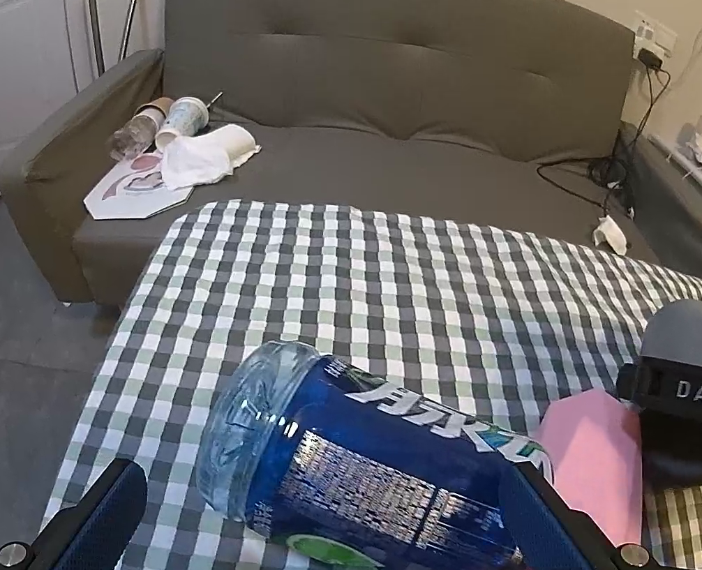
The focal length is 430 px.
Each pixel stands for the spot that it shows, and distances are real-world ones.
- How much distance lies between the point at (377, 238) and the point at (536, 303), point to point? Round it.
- about 12 centimeters
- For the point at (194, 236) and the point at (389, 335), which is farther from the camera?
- the point at (194, 236)
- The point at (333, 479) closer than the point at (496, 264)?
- yes
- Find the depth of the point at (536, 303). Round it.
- about 28 centimeters
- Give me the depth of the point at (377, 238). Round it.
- about 31 centimeters
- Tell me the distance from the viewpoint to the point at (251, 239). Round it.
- about 29 centimeters
